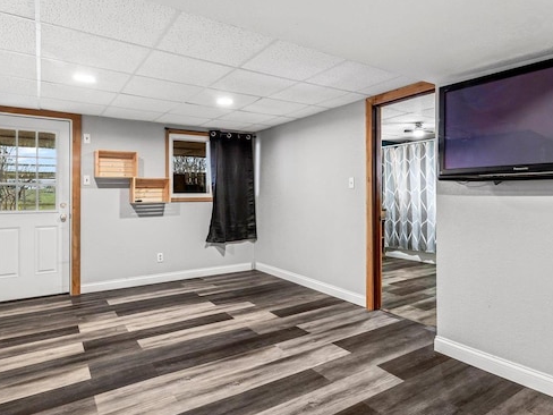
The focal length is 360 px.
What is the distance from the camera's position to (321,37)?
2055 mm

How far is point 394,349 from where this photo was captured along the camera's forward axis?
2.92 m

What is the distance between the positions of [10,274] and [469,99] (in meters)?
5.00

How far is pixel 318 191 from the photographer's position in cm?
460

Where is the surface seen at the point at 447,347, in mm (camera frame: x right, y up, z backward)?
(1322, -1081, -2811)

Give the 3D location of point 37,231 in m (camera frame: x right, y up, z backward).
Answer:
(-2.86, -0.29, -4.38)

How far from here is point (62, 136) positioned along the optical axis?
14.8 ft

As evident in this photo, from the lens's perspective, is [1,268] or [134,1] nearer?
[134,1]

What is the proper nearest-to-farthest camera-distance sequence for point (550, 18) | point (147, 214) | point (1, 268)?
1. point (550, 18)
2. point (1, 268)
3. point (147, 214)

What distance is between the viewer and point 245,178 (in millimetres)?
5740

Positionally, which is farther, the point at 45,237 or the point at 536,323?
the point at 45,237

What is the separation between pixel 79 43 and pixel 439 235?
2.99 meters

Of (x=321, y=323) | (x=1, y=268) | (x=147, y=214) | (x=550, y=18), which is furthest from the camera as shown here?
(x=147, y=214)

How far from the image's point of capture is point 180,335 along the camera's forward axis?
326 cm

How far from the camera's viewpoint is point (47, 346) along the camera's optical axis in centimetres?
304

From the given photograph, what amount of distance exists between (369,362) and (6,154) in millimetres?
4476

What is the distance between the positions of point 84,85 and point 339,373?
129 inches

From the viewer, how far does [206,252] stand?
5.53 m

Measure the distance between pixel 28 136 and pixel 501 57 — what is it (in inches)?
191

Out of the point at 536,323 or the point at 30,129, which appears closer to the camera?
the point at 536,323

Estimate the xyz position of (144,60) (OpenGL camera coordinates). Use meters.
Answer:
(-1.00, 1.12, -2.74)

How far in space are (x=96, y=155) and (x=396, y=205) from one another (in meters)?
5.20

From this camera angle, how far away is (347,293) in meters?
4.18
